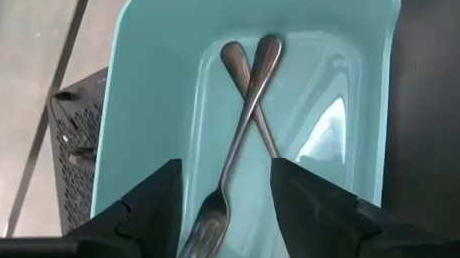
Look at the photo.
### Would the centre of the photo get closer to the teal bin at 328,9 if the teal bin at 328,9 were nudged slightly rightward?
no

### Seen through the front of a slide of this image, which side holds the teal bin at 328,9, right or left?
right

